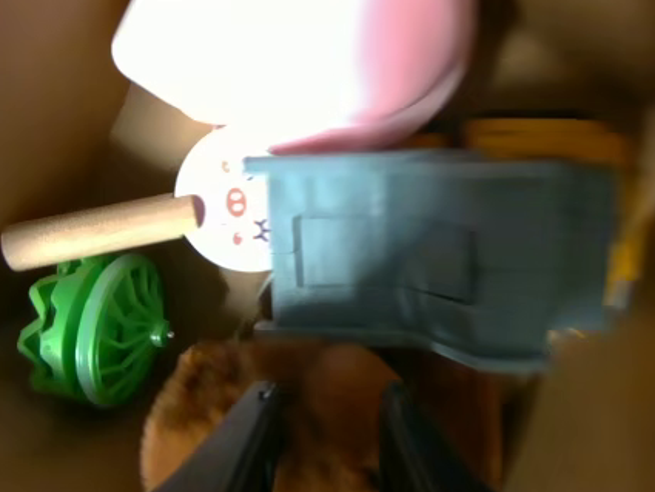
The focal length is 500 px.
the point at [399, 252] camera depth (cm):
11
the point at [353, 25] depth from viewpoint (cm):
10
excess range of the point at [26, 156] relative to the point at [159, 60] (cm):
2
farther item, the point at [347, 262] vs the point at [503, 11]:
point at [503, 11]
